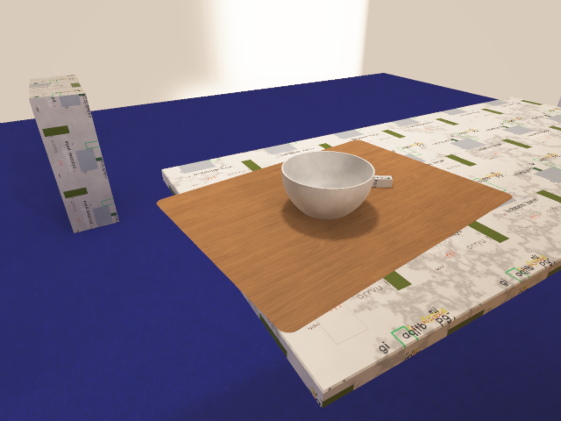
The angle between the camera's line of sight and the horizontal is 30°.
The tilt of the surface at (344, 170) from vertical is 17°.
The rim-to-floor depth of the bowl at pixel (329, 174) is 0.078 m.
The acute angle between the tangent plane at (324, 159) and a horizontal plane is 84°.
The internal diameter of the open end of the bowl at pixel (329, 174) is 0.165 m.
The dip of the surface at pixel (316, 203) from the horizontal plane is 75°.
